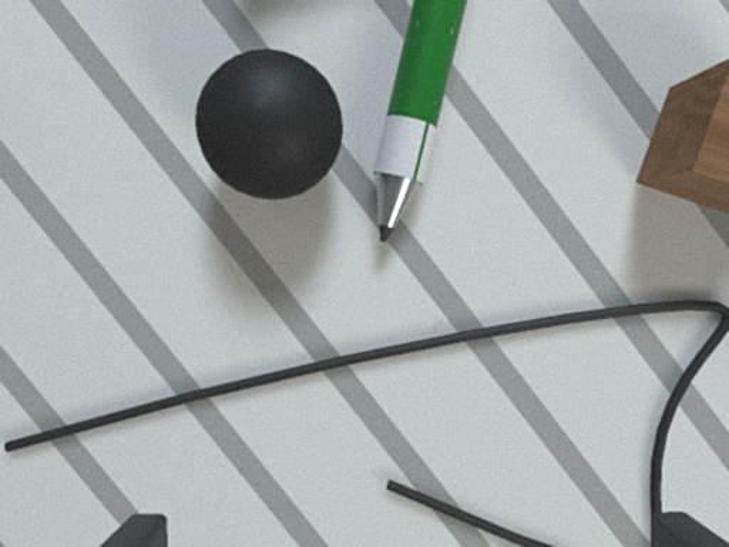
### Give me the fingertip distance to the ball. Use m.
0.096 m

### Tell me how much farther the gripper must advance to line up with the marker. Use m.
0.056 m

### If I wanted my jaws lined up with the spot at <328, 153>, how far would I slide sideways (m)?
Left: 0.018 m

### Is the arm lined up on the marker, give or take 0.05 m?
Nope

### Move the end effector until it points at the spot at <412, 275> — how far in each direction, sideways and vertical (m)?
Right: 0.007 m, up: 0.047 m

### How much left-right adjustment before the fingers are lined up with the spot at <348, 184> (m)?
Left: 0.013 m

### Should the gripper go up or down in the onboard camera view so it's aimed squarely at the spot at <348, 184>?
Up

